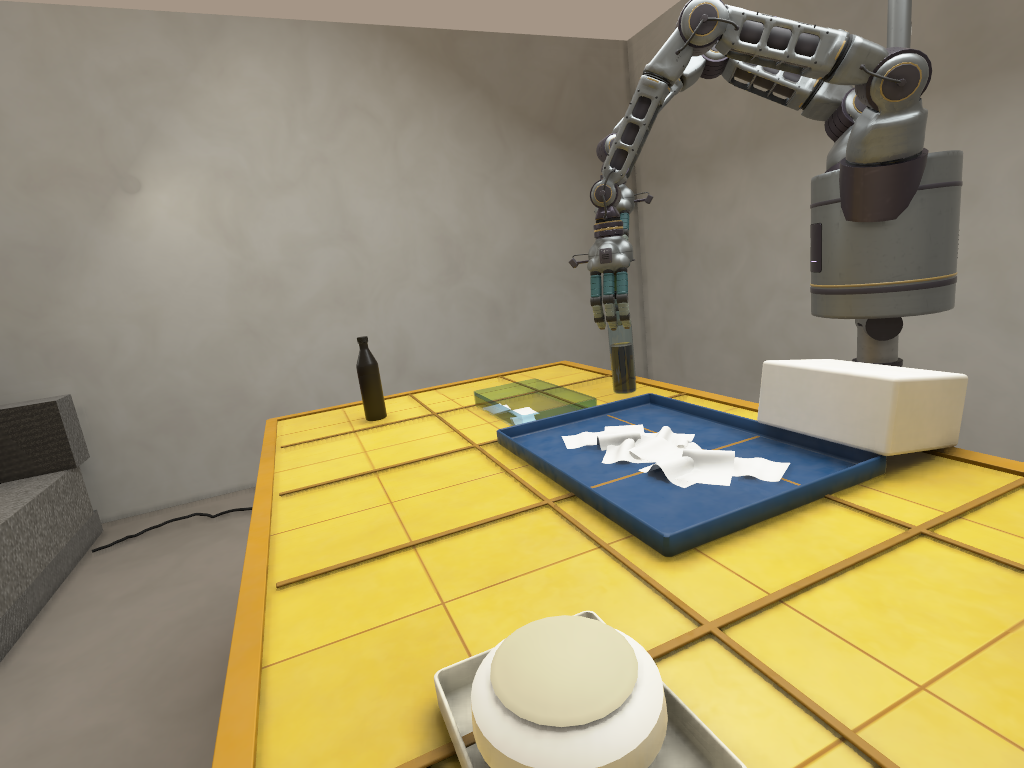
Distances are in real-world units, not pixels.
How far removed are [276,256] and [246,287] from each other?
0.842ft

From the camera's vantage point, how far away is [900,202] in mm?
1321

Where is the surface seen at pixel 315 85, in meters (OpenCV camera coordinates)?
(-1.171, -1.779, 3.094)

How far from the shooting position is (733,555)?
690 mm

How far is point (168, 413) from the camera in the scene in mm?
3048

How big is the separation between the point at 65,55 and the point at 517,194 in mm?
2556

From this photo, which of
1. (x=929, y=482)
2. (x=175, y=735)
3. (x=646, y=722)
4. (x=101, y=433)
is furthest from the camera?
(x=101, y=433)

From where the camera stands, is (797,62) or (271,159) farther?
(271,159)

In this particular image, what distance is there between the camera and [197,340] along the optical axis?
3050 mm

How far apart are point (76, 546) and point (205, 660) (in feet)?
4.60

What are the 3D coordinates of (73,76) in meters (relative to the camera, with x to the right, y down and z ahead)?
(-2.246, -1.575, 2.659)

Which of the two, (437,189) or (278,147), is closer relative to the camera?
(278,147)

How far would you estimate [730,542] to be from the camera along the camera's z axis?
72.1 cm

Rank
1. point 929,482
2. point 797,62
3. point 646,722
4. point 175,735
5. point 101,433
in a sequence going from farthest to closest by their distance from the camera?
point 101,433, point 175,735, point 797,62, point 929,482, point 646,722

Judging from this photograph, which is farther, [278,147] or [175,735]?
[278,147]

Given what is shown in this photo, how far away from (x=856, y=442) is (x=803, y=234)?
2.42 m

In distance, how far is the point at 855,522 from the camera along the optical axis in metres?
0.73

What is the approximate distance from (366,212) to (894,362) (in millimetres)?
2910

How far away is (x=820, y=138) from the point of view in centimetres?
267.8

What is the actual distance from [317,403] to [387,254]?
1.07 m

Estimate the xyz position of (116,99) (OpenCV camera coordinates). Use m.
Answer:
(-2.087, -1.501, 2.740)

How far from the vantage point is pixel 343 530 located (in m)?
0.90

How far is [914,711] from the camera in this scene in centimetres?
43.9
